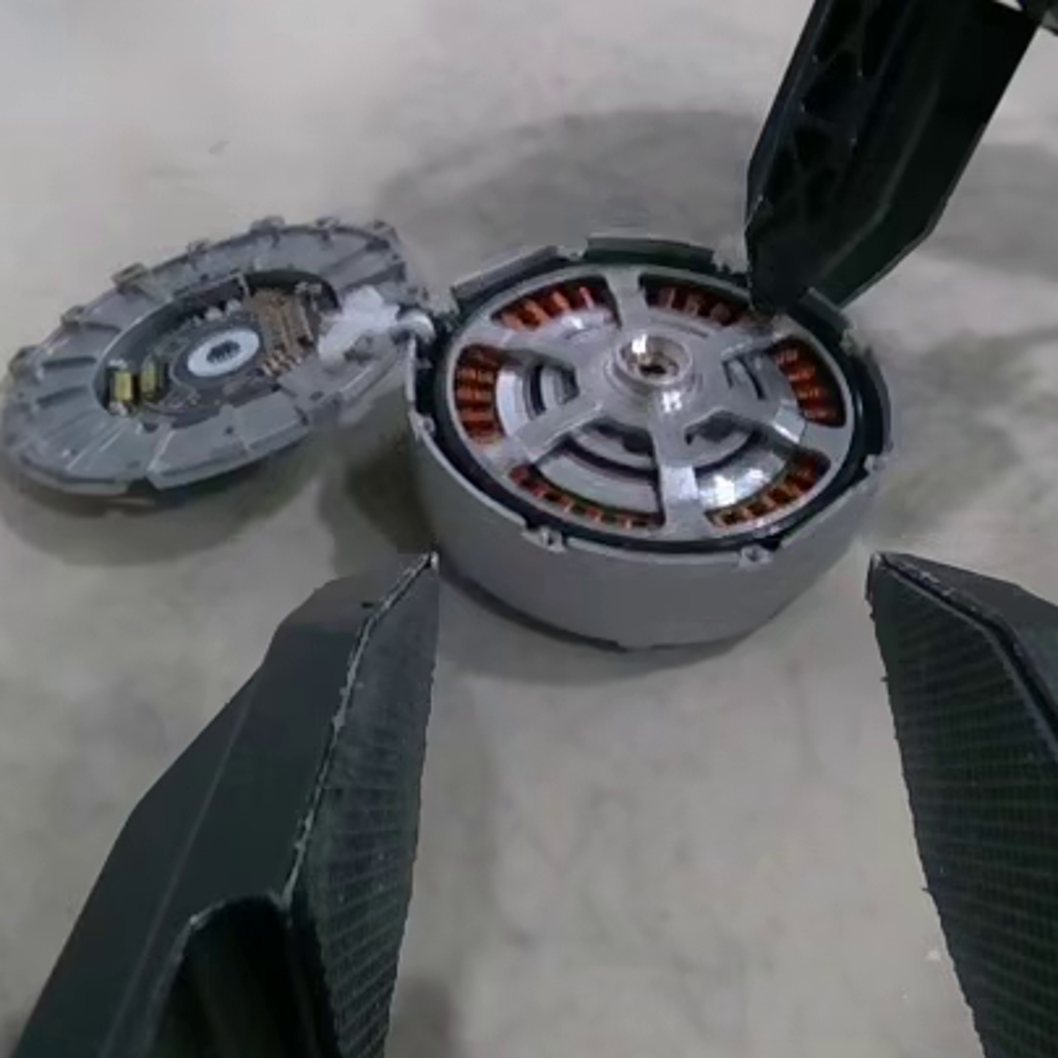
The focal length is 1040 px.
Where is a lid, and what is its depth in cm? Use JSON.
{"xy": [225, 351], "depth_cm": 20.6}
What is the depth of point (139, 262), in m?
0.24
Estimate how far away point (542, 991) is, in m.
0.14
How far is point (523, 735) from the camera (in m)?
0.16
